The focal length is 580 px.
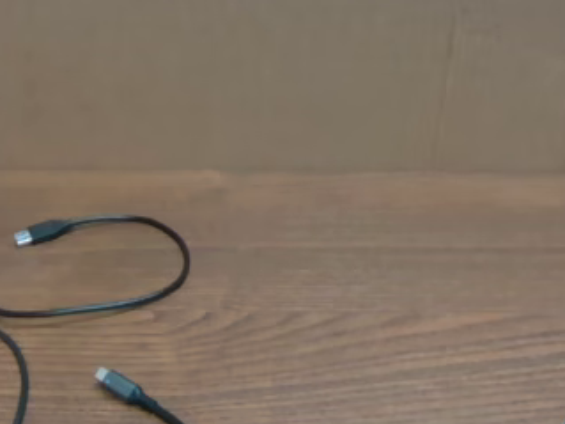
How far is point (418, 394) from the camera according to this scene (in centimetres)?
33.0

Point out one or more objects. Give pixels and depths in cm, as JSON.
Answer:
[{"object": "brown cardboard wall", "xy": [294, 36], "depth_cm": 57.0}]

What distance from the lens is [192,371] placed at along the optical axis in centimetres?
34.6

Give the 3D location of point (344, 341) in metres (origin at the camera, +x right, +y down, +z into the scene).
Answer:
(0.040, 0.085, 0.372)

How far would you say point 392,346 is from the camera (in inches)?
14.54

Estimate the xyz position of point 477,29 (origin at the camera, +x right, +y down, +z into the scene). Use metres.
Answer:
(0.189, -0.176, 0.570)

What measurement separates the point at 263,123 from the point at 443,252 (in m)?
0.24

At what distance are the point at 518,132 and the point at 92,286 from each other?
0.46m

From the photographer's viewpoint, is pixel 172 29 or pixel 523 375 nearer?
pixel 523 375

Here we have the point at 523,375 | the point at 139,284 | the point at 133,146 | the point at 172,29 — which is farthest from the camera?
the point at 133,146

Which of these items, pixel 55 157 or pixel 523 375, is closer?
pixel 523 375

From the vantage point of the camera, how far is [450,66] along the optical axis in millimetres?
585

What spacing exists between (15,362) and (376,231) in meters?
0.31

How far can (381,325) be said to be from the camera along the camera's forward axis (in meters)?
0.39

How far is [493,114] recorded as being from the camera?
606 mm

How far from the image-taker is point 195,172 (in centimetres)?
62.1

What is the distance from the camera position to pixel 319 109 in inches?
23.71

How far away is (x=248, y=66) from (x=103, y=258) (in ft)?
0.80
